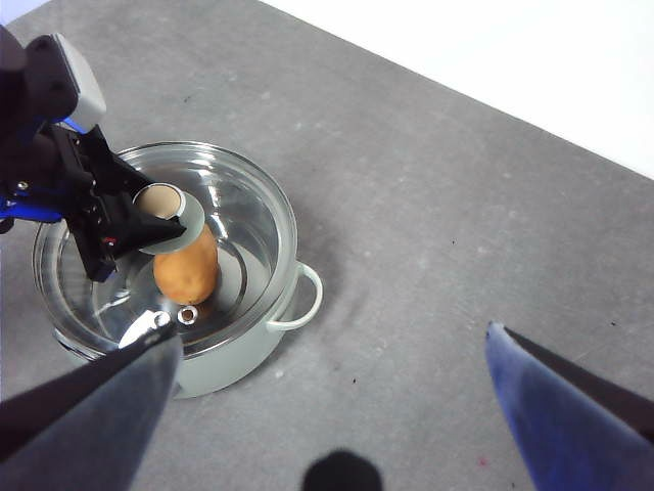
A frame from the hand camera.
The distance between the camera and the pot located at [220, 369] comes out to 431 millimeters.
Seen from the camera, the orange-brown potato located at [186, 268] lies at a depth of 454 millimeters.
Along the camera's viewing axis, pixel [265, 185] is 476 millimeters out.
